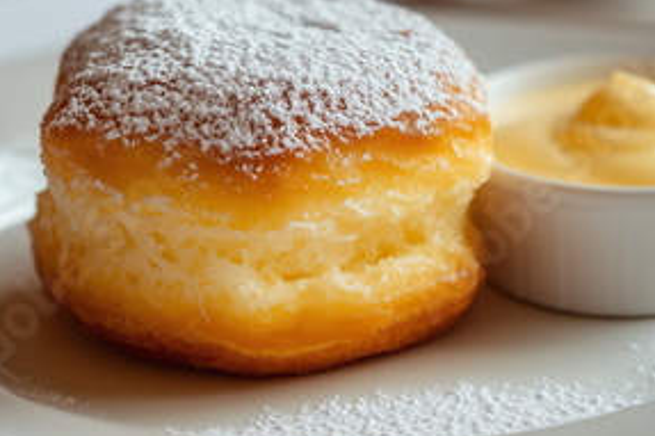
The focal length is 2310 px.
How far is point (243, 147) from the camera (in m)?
0.39
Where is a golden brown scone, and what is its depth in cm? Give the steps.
Pixel: (261, 181)
Edges: (42, 195), (489, 167)
Size in the image = √((489 - 42)² + (195 - 167)²) = 448 px
Actual size ≈ 7.7 cm
Depth = focal length × actual size / size in the image = 2310 × 7.7 / 448 = 39.7 cm
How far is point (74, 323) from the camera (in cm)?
41.3
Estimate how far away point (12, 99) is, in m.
0.48
